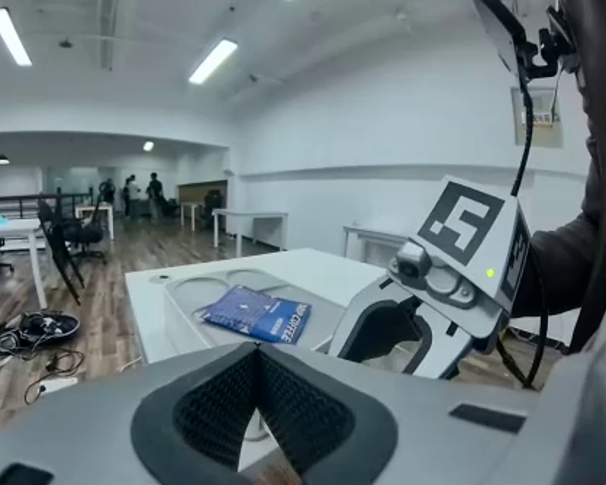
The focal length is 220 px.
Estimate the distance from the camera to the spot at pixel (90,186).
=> Depth: 3.52 m.
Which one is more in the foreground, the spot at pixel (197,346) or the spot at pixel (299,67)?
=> The spot at pixel (197,346) is closest.
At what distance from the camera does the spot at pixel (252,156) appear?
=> About 4.14 m from the camera.
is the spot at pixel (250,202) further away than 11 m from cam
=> no
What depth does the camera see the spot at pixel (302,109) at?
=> Around 3.15 m.
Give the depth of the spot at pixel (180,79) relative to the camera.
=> Its depth is about 3.15 m.
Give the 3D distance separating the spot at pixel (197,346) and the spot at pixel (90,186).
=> Roughly 5.94 m.
